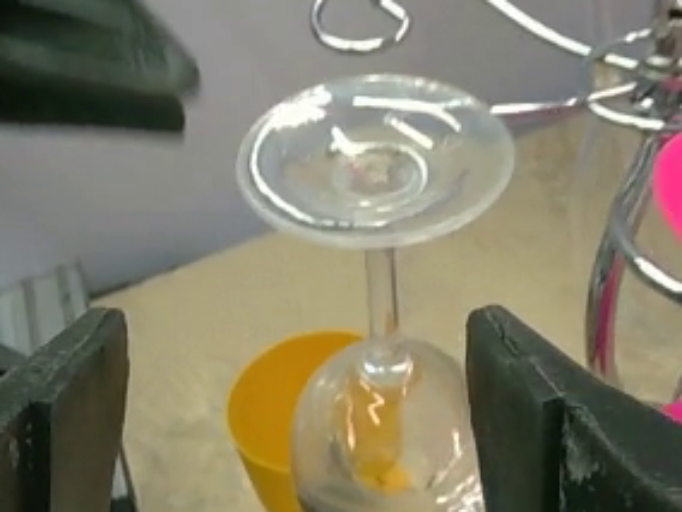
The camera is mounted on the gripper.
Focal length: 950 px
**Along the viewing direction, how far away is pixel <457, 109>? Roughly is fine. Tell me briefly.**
Roughly 246mm from the viewpoint.

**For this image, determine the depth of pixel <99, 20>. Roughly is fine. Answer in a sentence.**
Pixel <99, 20> sits about 317mm away.

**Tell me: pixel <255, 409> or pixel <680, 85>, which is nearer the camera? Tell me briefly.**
Pixel <680, 85>, I think.

